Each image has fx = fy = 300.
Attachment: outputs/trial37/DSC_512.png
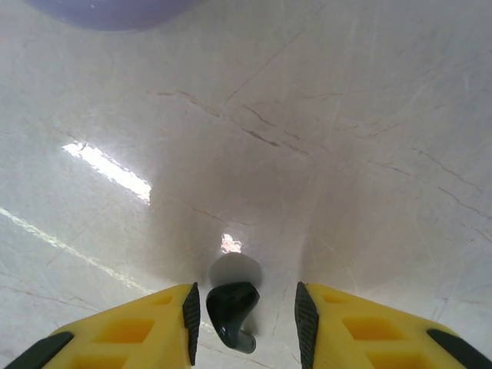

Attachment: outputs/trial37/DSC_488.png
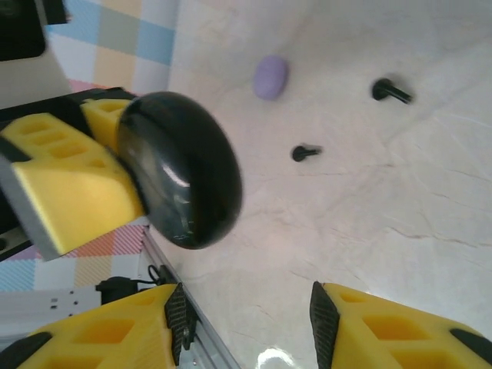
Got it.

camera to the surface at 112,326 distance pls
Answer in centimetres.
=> 7.0 cm
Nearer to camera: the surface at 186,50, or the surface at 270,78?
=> the surface at 270,78
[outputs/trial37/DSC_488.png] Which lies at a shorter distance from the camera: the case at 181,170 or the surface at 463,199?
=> the case at 181,170
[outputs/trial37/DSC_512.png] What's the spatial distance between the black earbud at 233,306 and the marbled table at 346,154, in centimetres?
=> 5.5 cm
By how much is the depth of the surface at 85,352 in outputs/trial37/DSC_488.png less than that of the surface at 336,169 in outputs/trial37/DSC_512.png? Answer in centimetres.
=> 2.3 cm
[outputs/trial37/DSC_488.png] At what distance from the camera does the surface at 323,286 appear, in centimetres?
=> 8.4 cm
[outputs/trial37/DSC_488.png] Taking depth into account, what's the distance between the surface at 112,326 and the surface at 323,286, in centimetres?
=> 5.5 cm
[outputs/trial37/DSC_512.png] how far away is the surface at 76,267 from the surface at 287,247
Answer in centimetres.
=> 6.8 cm
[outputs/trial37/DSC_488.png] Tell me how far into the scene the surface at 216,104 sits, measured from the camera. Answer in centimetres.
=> 48.9 cm
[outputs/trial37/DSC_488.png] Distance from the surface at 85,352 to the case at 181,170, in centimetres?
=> 4.2 cm
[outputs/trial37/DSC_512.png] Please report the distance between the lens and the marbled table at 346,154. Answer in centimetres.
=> 7.8 cm
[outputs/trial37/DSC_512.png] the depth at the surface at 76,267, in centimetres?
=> 9.8 cm
